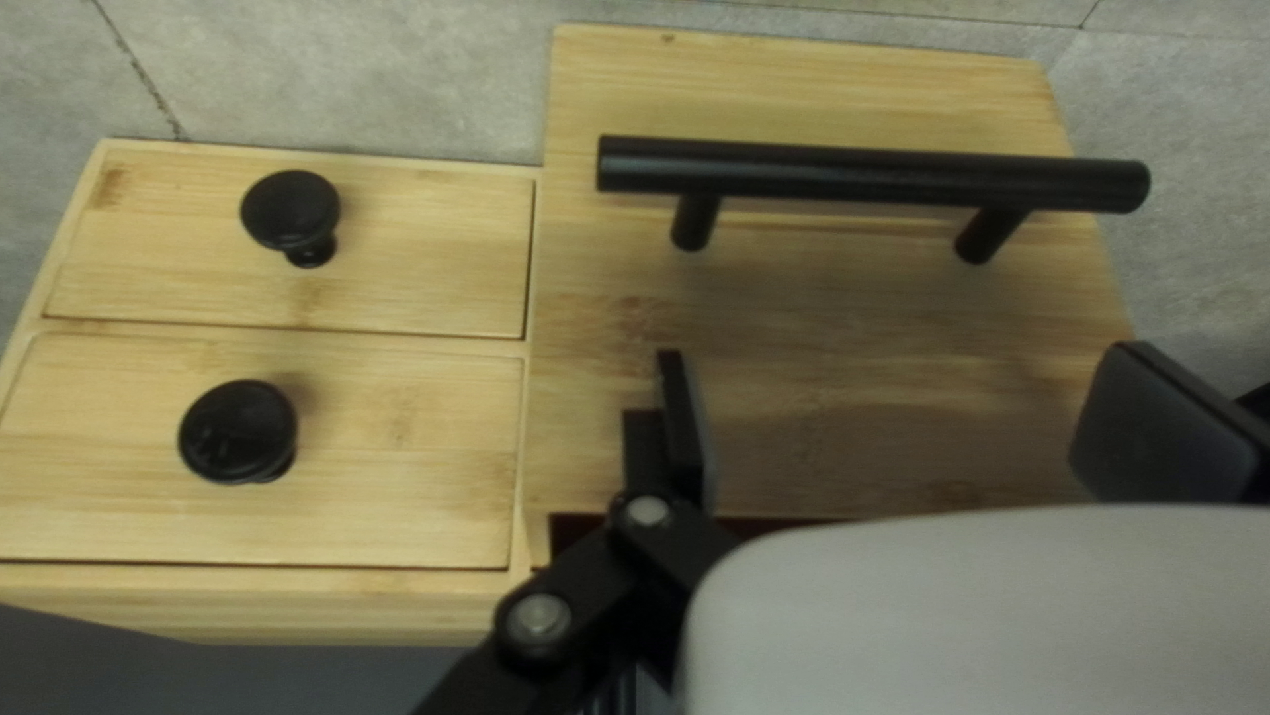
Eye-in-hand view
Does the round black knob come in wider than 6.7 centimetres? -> no
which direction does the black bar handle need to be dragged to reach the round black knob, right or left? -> left
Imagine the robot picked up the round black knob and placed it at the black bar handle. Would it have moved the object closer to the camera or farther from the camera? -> closer
